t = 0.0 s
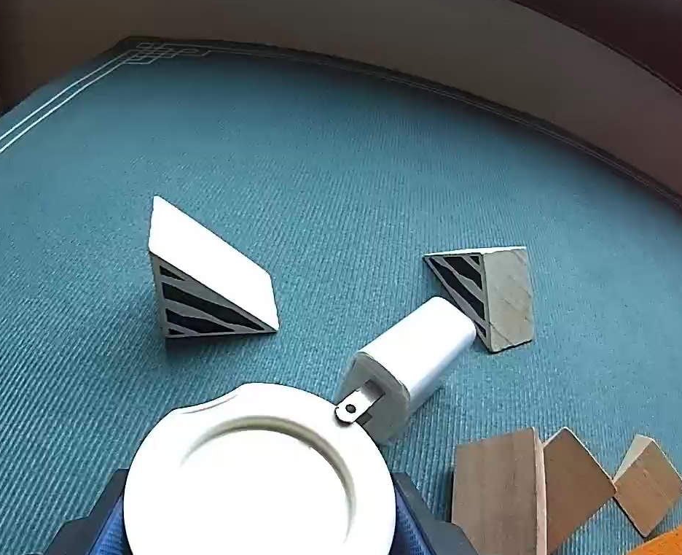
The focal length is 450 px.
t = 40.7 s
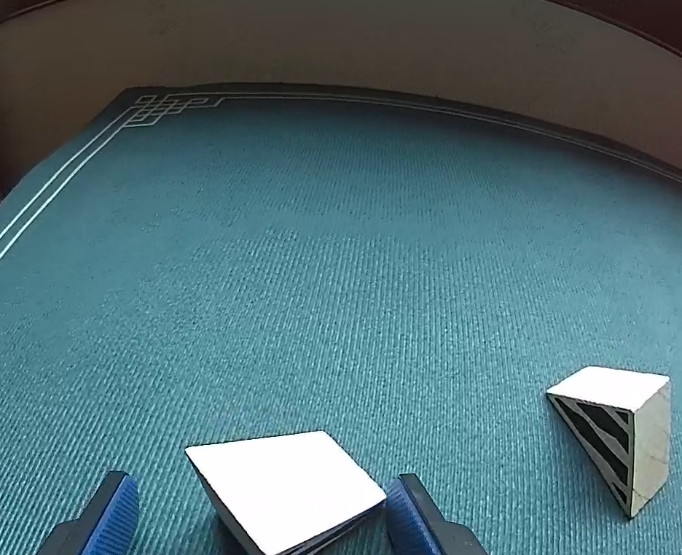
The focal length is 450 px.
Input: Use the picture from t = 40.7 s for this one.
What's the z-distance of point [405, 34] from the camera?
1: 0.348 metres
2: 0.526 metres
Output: 1
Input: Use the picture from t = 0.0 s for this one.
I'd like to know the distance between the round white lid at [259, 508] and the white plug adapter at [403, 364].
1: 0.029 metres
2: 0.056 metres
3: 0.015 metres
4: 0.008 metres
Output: 2
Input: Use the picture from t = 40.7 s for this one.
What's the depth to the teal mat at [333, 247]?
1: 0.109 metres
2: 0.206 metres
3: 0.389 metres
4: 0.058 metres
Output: 2
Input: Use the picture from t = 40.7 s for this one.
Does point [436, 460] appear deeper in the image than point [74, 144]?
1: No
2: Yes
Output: 1
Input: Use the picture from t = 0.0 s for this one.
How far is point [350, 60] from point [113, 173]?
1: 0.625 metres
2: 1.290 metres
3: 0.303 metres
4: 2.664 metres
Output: 3
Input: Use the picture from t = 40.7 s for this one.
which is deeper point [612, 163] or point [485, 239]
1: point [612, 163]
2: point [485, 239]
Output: 1
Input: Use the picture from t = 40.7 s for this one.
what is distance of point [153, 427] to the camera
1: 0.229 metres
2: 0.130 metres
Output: 2
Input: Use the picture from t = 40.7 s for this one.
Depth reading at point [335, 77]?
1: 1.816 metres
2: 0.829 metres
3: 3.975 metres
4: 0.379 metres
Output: 4
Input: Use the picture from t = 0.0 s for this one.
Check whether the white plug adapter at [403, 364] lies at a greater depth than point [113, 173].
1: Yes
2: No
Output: 2
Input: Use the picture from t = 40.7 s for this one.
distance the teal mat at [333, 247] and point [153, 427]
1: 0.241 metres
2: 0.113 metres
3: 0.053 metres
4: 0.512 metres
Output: 2
